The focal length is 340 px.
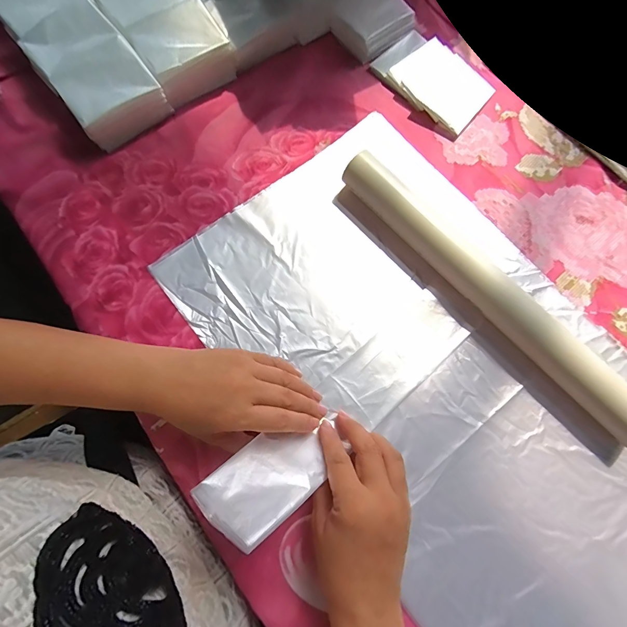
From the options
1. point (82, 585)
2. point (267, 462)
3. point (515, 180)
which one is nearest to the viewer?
point (82, 585)

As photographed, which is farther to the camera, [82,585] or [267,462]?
[267,462]

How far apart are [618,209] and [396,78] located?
0.283 metres

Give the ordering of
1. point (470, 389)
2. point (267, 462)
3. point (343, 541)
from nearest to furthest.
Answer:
point (343, 541), point (267, 462), point (470, 389)

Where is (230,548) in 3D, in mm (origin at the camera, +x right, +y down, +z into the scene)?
(-69, 195, 281)

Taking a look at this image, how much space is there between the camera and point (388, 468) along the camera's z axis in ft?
0.836

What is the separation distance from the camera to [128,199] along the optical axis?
1.145 ft

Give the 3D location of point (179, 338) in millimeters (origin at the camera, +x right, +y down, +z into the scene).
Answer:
(-124, 23, 314)

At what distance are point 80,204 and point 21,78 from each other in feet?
0.546

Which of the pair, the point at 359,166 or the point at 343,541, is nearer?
the point at 343,541

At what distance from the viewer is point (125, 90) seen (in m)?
0.324

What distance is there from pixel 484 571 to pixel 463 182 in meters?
0.367

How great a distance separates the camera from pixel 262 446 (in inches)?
10.45

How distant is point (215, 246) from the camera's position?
0.339m

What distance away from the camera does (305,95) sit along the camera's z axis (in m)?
0.387

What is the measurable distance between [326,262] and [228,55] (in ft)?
0.810

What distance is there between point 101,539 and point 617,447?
0.415 metres

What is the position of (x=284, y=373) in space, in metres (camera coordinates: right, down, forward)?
(-0.024, 0.050, 0.281)

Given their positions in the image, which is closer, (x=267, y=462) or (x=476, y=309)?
(x=267, y=462)

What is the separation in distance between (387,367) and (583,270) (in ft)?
0.756

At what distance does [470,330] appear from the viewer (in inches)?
12.88

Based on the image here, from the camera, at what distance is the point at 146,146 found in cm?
36.0

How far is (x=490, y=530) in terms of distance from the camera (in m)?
0.284
